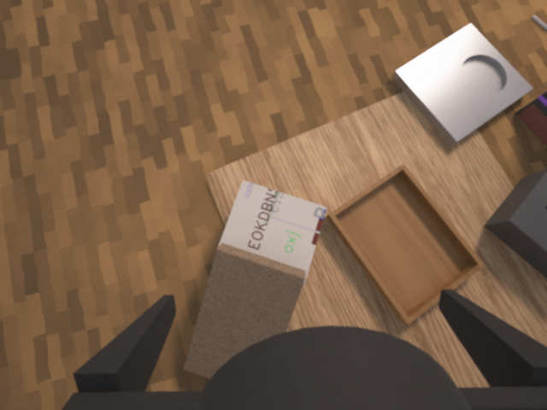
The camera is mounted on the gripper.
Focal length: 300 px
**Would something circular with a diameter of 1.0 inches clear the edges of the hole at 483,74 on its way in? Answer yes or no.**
Yes.

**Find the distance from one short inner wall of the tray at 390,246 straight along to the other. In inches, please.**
3.3

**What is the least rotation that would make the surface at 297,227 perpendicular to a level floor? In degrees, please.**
90

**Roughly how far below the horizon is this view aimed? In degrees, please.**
78

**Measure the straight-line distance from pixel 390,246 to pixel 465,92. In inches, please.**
5.5

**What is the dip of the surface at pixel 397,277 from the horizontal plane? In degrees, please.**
0

